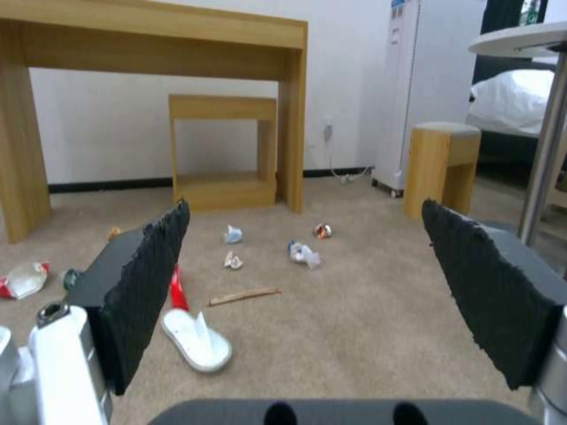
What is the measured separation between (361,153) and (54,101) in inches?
84.63

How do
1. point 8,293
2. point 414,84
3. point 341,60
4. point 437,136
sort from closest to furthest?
1. point 8,293
2. point 437,136
3. point 414,84
4. point 341,60

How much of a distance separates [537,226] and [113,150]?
7.752ft

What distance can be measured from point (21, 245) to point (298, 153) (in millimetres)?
1282

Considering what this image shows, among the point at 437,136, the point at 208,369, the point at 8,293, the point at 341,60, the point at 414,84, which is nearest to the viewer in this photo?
the point at 208,369

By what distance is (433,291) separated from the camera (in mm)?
1035

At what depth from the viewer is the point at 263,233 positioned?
4.539ft

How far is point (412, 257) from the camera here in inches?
48.94

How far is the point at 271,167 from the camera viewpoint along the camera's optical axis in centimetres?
168.9

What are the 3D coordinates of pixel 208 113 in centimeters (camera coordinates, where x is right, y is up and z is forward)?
(-40.3, 39.0, 149.6)

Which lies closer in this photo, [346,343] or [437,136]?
[346,343]

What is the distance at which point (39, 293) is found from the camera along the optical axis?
92.7 cm

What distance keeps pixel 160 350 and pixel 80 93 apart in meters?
1.53

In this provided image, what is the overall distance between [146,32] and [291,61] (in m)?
0.72

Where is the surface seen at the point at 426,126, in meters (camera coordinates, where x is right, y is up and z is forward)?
(0.799, 0.367, 1.606)

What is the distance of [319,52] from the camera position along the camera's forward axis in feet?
6.93

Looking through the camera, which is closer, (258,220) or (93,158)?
(258,220)

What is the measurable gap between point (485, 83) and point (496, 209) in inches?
40.17

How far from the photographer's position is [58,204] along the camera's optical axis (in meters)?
1.58

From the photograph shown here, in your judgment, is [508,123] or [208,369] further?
[508,123]

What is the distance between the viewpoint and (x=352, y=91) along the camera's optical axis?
7.402 ft

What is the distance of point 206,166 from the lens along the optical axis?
6.571 feet

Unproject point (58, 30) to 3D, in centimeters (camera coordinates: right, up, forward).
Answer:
(-108.6, 65.0, 134.5)
